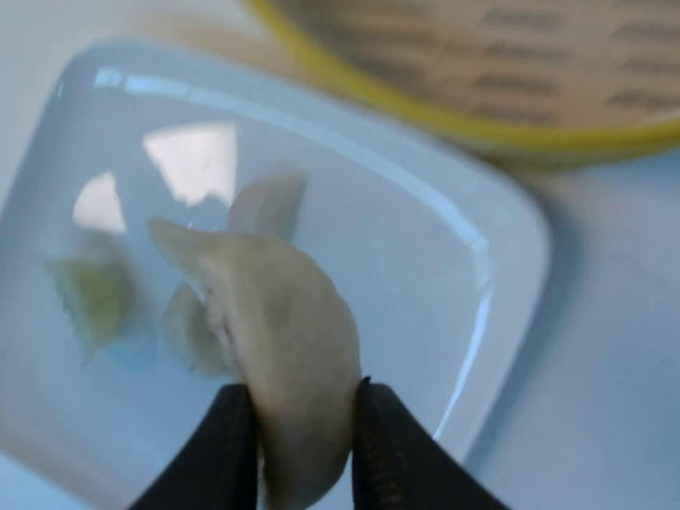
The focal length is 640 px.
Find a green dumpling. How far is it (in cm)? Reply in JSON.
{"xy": [94, 289], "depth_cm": 29.2}
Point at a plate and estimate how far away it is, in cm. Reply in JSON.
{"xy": [170, 125], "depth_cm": 29.8}
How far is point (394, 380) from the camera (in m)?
0.28
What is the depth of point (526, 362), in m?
0.27
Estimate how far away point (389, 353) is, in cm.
27.7
